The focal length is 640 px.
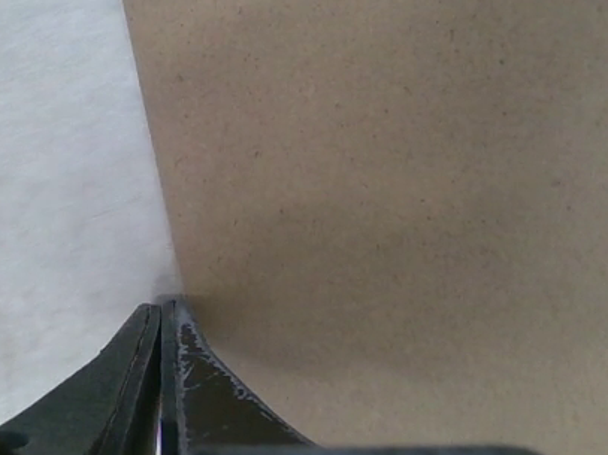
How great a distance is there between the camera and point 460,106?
0.123 meters

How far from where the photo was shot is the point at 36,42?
0.123 m

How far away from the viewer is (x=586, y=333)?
139mm

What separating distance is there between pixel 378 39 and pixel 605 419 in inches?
3.65

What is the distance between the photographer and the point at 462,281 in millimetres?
137

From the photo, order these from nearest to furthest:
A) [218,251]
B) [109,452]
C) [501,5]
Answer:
1. [109,452]
2. [501,5]
3. [218,251]

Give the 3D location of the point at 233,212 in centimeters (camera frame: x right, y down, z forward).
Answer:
(-1.5, -0.3, 13.4)

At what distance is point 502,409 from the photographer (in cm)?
14.9

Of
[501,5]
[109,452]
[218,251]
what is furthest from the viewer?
[218,251]

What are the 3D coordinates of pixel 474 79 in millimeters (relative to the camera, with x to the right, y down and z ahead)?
(30, -27, 121)

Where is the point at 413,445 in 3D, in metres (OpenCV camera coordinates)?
(0.005, 0.011, 0.035)

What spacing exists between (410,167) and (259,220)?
0.104 ft

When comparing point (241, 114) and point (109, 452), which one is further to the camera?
point (241, 114)

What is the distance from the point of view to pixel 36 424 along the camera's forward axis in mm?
74

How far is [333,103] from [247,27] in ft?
0.071

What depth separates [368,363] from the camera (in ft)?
0.479

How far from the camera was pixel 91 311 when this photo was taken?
0.484 feet

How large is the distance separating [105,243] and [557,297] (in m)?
0.095

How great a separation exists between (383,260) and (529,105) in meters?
0.040

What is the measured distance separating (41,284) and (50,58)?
0.053 m

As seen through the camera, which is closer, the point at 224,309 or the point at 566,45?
the point at 566,45

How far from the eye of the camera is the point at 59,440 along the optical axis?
0.069m

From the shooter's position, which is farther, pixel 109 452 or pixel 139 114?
pixel 139 114
